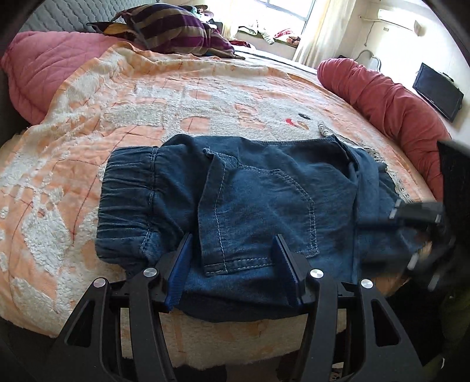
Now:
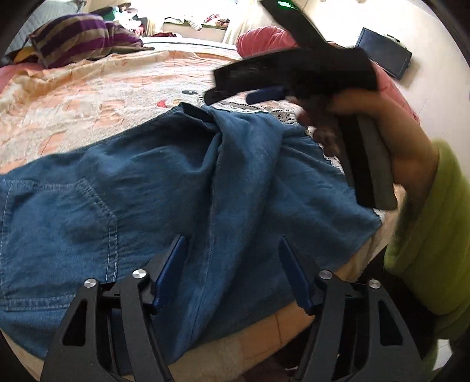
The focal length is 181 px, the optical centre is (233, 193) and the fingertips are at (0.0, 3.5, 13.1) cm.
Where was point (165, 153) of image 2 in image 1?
[331, 168]
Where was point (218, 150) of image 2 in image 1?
[356, 174]
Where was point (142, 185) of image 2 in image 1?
[322, 185]
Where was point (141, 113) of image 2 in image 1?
[281, 126]
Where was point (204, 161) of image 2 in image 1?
[354, 179]
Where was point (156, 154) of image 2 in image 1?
[326, 167]
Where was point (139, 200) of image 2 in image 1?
[322, 194]
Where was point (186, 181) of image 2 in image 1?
[352, 187]
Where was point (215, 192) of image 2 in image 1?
[359, 200]
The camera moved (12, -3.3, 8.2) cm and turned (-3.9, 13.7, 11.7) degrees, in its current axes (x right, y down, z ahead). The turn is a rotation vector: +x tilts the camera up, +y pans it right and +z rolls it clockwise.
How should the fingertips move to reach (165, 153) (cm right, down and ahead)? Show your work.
Same point in image 1: (331, 168)
Lens distortion: too large to triangulate
Depth ~ 14.5 cm
Right of the camera ~ -5.8 cm
Down from the camera ~ -3.5 cm
From the fingertips = (right, down, depth) - fingertips = (-5.8, -3.5, 14.5) - (0.0, 3.5, 13.1) = (-5.8, -7.0, 1.4) cm
If I closed now, would that point be between the fingertips? no
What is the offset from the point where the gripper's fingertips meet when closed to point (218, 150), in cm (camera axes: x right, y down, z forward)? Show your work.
Same point in image 1: (356, 174)
Lens distortion: too large to triangulate
Depth ~ 15.4 cm
Right of the camera = (x - centre x) * depth / focal length = (218 - 233) * 15.4 / 181 = -1.3 cm
Down from the camera = (y - centre y) * depth / focal length = (150 - 193) * 15.4 / 181 = -3.7 cm
From the fingertips = (right, down, depth) - fingertips = (-1.3, -3.7, 15.4) - (0.0, 3.5, 13.1) = (-1.3, -7.2, 2.3) cm
If I closed now, would that point be between the fingertips? no
